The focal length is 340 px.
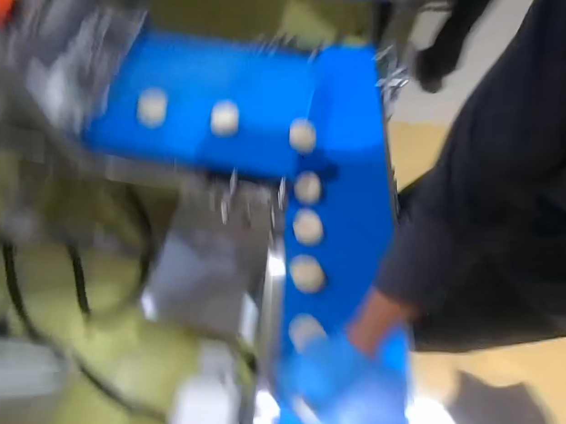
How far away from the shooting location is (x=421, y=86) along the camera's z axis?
169.9 cm

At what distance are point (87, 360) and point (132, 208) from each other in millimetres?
508

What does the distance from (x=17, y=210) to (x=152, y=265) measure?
1.668ft

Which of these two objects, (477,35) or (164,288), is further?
(477,35)

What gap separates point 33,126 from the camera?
0.608 m

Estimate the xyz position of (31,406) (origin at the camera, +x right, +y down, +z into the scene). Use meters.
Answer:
(-0.705, 0.545, 0.937)

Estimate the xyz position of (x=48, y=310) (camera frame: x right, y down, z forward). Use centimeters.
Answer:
(-77.4, 32.5, 110.4)

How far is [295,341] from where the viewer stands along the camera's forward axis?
523 mm

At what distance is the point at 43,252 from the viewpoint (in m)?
1.189

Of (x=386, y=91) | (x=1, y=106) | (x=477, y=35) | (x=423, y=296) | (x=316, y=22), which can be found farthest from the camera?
(x=316, y=22)

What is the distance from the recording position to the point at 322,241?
62.8cm

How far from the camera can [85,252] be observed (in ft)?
3.918

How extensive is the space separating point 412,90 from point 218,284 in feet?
4.282

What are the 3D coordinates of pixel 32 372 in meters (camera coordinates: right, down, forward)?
(-0.737, 0.474, 0.985)

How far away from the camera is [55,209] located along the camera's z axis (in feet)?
3.912

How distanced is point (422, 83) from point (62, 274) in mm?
1755

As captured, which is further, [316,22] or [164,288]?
[316,22]

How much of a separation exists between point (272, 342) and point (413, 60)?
1.459m

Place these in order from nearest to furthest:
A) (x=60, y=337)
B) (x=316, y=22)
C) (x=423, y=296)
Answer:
1. (x=423, y=296)
2. (x=60, y=337)
3. (x=316, y=22)

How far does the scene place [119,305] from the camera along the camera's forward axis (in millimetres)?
1211

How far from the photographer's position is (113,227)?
3.641 ft

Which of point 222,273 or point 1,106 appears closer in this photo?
point 1,106

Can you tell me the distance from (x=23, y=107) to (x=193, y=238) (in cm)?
70.9
